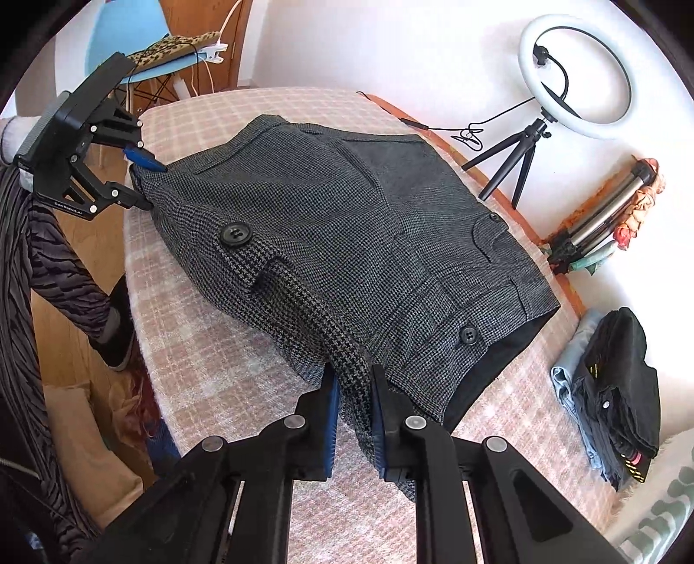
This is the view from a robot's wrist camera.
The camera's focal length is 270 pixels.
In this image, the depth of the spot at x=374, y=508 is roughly 15.2 centimetres.
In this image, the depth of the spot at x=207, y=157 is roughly 24.9 centimetres.
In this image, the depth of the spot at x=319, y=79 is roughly 75.6 centimetres.
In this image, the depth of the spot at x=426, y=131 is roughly 51.1 centimetres.
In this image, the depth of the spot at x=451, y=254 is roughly 26.6 centimetres.
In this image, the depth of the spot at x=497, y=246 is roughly 31.7 centimetres.
